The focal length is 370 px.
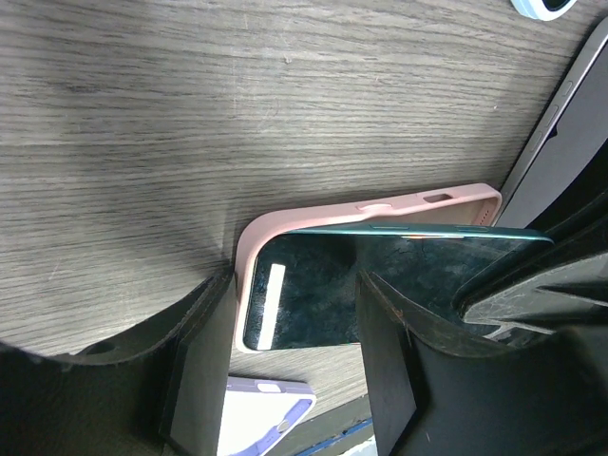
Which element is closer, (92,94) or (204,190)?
(92,94)

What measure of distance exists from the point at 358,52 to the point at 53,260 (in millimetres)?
115

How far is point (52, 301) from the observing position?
0.392 feet

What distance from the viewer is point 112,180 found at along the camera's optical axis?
106 millimetres

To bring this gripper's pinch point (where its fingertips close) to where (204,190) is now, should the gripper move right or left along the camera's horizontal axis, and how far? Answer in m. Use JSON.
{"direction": "left", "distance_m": 0.030}

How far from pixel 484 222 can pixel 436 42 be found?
0.12 meters

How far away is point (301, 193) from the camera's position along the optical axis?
14.4 centimetres

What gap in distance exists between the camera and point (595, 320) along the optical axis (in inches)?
7.41

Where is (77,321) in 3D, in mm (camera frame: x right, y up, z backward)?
(-79, -32, -129)

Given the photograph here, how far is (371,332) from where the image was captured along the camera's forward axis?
0.12 m

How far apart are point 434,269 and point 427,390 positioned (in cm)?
10.6

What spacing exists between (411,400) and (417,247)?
88mm

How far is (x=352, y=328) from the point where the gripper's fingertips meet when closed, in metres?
0.05

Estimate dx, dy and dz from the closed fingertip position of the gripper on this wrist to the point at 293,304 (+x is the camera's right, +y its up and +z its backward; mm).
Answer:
(-2, -13, -7)

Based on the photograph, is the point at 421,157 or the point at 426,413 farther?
the point at 421,157

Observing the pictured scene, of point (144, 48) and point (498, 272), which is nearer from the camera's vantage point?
point (144, 48)

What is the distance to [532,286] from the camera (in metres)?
0.17

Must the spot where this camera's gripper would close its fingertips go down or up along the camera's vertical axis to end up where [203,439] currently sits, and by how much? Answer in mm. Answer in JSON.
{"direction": "down", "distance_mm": 37}

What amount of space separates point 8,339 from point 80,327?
0.066 ft

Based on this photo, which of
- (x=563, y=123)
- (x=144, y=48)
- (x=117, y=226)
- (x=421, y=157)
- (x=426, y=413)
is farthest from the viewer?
(x=563, y=123)

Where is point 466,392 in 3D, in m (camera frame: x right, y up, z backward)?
(0.023, -0.023, -0.053)

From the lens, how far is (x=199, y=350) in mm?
92

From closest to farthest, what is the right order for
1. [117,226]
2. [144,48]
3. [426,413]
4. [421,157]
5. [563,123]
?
[426,413] → [144,48] → [117,226] → [421,157] → [563,123]

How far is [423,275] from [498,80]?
0.301 feet

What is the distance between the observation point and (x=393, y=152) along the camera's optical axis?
0.16 meters

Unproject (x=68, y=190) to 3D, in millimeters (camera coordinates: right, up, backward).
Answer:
(-65, 11, -102)

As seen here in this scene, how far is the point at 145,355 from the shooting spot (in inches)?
2.47
